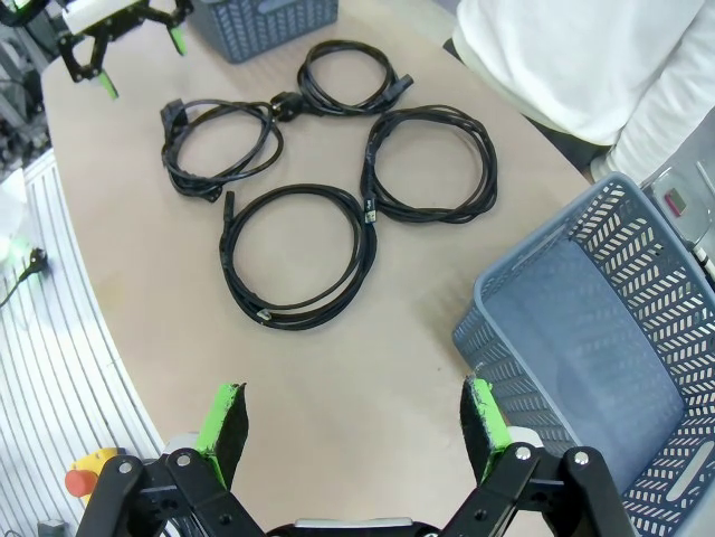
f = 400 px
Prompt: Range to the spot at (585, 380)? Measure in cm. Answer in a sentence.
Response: The spot at (585, 380) lies at roughly 38.1 cm from the camera.

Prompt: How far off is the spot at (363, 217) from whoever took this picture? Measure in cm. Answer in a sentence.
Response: The spot at (363, 217) lies at roughly 43.1 cm from the camera.

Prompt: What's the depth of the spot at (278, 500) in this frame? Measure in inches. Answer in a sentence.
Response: The distance from the camera to the spot at (278, 500) is 13.5 in.

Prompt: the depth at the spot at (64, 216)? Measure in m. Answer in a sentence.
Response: The estimated depth of the spot at (64, 216) from the camera is 0.606 m.

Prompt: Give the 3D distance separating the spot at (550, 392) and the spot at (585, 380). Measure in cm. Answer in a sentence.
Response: distance from the spot at (550, 392) to the spot at (585, 380) is roughly 4.8 cm

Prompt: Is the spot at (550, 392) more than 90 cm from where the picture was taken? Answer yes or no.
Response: No.

